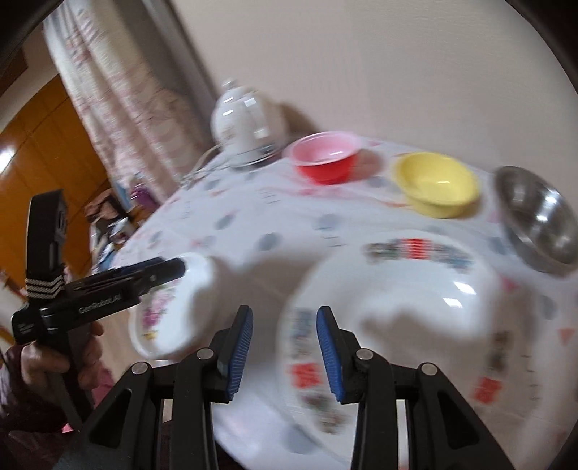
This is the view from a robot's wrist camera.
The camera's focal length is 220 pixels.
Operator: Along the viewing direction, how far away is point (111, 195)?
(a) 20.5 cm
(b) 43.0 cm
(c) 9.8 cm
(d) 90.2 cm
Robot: (d) 90.2 cm
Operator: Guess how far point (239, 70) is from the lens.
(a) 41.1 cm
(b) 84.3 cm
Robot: (a) 41.1 cm
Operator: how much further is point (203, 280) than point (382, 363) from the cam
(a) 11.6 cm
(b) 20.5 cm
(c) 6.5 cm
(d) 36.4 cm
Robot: (b) 20.5 cm
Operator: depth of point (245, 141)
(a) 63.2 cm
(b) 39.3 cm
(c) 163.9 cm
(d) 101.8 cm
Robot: (b) 39.3 cm
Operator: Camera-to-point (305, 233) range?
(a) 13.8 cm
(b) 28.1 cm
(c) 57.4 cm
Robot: (b) 28.1 cm
